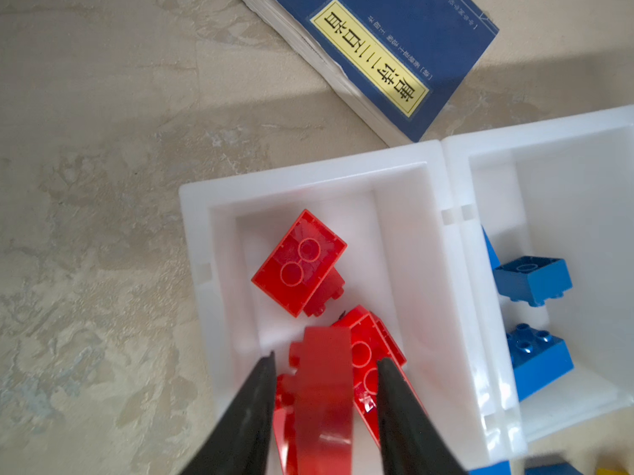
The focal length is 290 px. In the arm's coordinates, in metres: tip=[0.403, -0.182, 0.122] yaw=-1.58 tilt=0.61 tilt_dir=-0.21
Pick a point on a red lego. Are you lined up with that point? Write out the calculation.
Red lego: pixel (297, 277)
Going straight down, the gripper lands at: (327, 378)
Error right in the picture ≈ -0.007 m
Error up in the picture ≈ 0.026 m
Picture right, in the arm's axes = (cos(yaw), sin(yaw)) = (cos(-1.58), sin(-1.58)) = (-0.009, -1.000)
Picture up, in the arm's axes = (-sin(yaw), cos(yaw)) = (1.000, -0.009)
Move = error right × picture right + error up × picture up = -0.007 × (-0.009, -1.000) + 0.026 × (1.000, -0.009) = (0.026, 0.007) m
New position = tip + move = (0.403, -0.182) + (0.026, 0.007) = (0.429, -0.175) m
Distance to move = √(0.026² + 0.007²) = 0.027 m
Lined up (within 0.02 m)? 0.027 ≥ 0.02, so no
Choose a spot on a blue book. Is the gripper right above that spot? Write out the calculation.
Blue book: pixel (393, 23)
Going straight down, the gripper lands at: (327, 378)
Error right in the picture ≈ 0.061 m
Error up in the picture ≈ 0.192 m
Picture right, in the arm's axes = (cos(yaw), sin(yaw)) = (cos(-1.58), sin(-1.58)) = (-0.009, -1.000)
Picture up, in the arm's axes = (-sin(yaw), cos(yaw)) = (1.000, -0.009)
Move = error right × picture right + error up × picture up = 0.061 × (-0.009, -1.000) + 0.192 × (1.000, -0.009) = (0.191, -0.063) m
New position = tip + move = (0.403, -0.182) + (0.191, -0.063) = (0.594, -0.245) m
Distance to move = √(0.191² + (-0.063)²) = 0.201 m
Lined up (within 0.02 m)? 0.201 ≥ 0.02, so no
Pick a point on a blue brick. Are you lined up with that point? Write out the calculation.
Blue brick: pixel (532, 280)
Going straight down, the gripper lands at: (327, 378)
Error right in the picture ≈ 0.146 m
Error up in the picture ≈ 0.021 m
Picture right, in the arm's axes = (cos(yaw), sin(yaw)) = (cos(-1.58), sin(-1.58)) = (-0.009, -1.000)
Picture up, in the arm's axes = (-sin(yaw), cos(yaw)) = (1.000, -0.009)
Move = error right × picture right + error up × picture up = 0.146 × (-0.009, -1.000) + 0.021 × (1.000, -0.009) = (0.020, -0.146) m
New position = tip + move = (0.403, -0.182) + (0.020, -0.146) = (0.423, -0.328) m
Distance to move = √(0.020² + (-0.146)²) = 0.147 m
Lined up (within 0.02 m)? 0.147 ≥ 0.02, so no
